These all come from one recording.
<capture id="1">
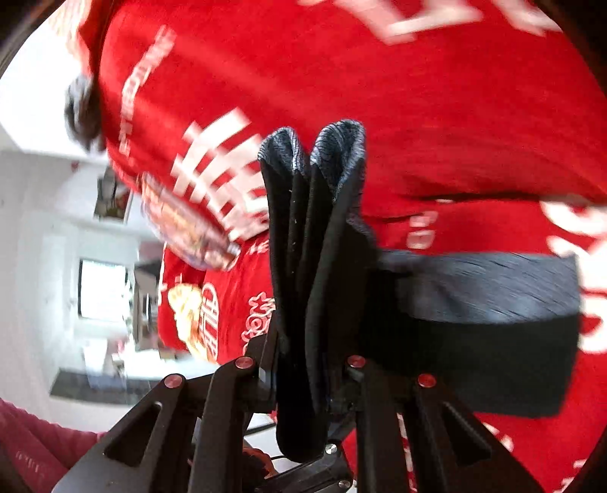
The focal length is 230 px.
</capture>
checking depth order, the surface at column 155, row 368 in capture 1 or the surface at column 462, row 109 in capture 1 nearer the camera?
The surface at column 462, row 109 in capture 1, by the look of it.
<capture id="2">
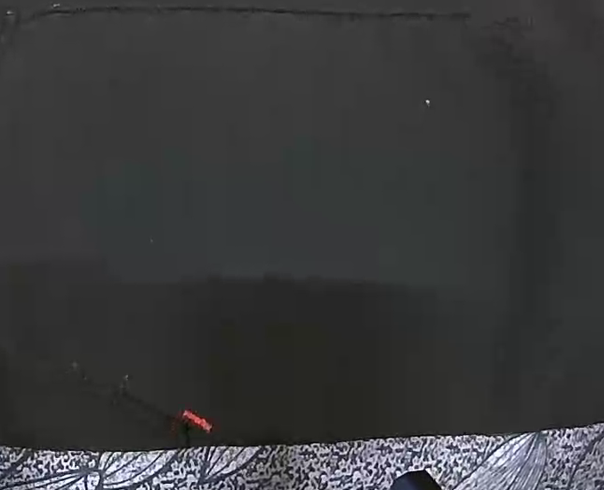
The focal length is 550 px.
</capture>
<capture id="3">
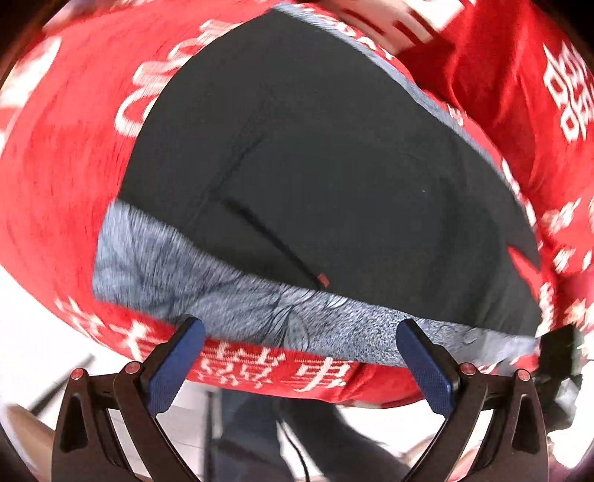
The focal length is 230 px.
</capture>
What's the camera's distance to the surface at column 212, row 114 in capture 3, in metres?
Its depth is about 0.125 metres.
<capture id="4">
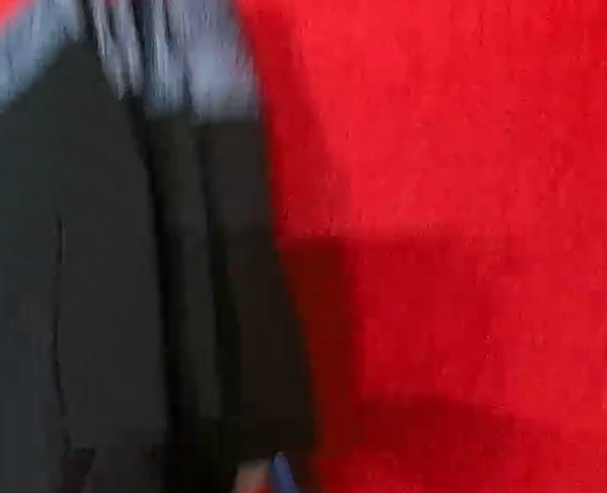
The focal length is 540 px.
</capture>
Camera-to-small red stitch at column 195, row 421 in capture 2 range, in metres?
Close to 0.143 metres.
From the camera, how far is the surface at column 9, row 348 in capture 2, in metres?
It's about 0.138 metres away.
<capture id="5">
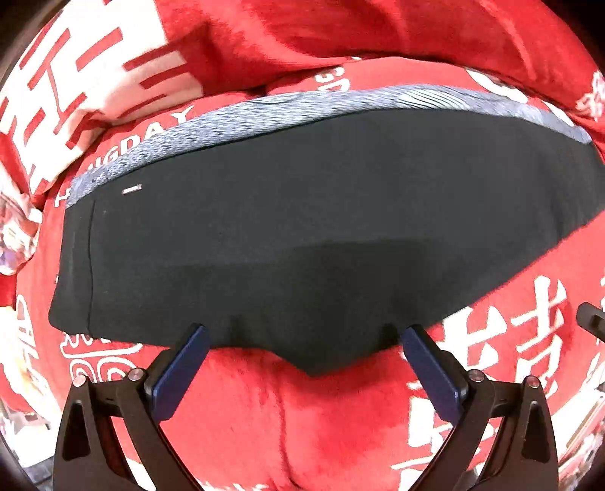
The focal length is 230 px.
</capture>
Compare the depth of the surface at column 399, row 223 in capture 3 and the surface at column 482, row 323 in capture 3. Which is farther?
The surface at column 482, row 323 in capture 3 is further.
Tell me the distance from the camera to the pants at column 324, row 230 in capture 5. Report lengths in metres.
Approximately 0.147 metres.
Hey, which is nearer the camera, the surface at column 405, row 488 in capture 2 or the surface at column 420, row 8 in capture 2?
That's the surface at column 405, row 488 in capture 2.
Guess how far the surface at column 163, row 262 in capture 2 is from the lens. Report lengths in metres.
Roughly 0.149 metres.
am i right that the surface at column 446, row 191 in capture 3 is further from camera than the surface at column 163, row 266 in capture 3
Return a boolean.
True
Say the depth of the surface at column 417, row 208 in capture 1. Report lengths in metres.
The depth is 0.306 metres.
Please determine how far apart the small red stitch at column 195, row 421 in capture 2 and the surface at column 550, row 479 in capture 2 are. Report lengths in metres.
Just about 0.119 metres.
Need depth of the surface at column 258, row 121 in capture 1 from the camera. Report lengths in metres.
It's 0.262 metres away.
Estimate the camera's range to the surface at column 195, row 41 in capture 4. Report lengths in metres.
Estimated at 0.156 metres.
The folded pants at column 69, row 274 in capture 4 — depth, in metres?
I'd say 0.144 metres.
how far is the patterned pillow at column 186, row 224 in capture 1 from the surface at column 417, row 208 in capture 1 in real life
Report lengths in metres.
Around 0.559 metres, point to point.
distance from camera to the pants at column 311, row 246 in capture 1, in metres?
Estimated at 0.089 metres.
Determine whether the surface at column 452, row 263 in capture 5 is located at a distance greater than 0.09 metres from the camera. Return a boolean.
True
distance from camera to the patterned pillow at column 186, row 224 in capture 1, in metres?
Its depth is about 0.587 metres.
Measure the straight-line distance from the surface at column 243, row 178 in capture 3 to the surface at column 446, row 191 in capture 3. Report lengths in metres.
Looks like 0.200 metres.
